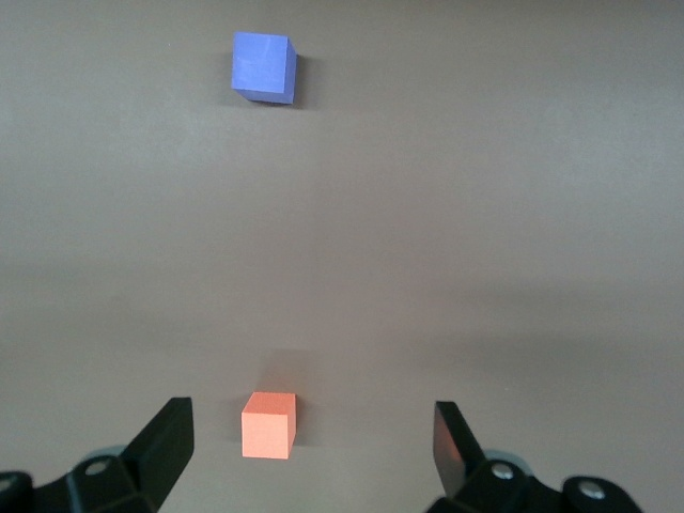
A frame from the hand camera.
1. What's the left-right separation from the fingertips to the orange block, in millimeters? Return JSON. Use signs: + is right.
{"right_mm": -84}
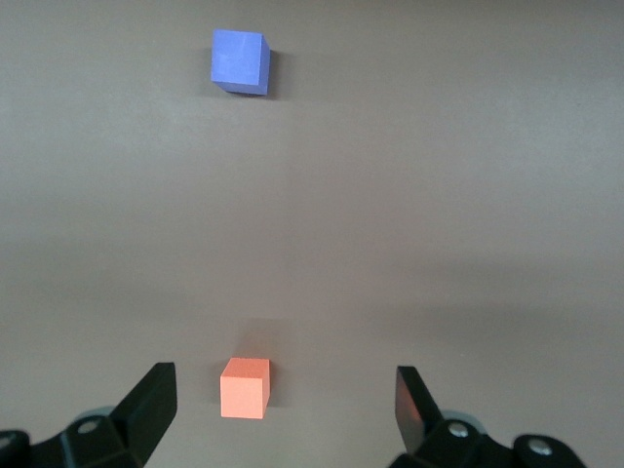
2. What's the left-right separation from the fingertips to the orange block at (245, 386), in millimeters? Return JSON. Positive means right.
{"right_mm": -84}
